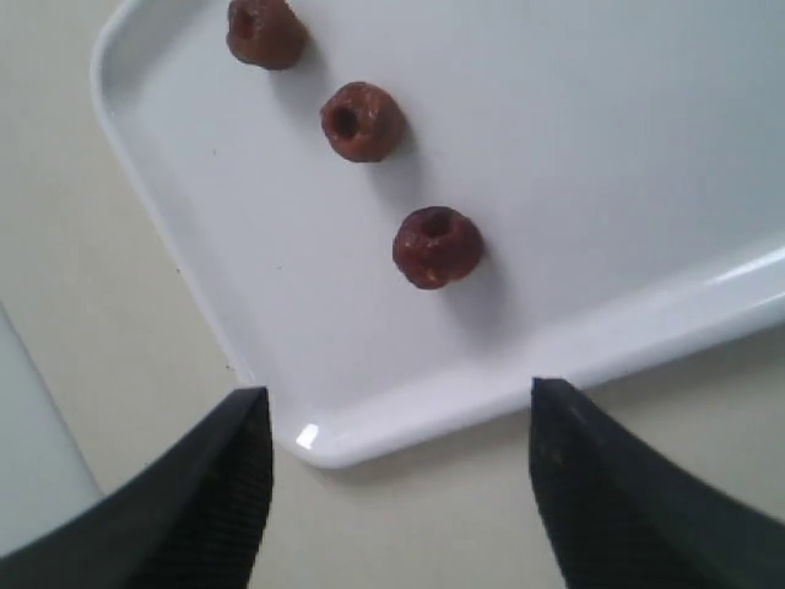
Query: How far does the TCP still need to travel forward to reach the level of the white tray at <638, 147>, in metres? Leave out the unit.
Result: 0.064
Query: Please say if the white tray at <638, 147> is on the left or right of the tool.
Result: right
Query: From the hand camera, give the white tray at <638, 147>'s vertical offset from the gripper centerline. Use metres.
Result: up by 0.044
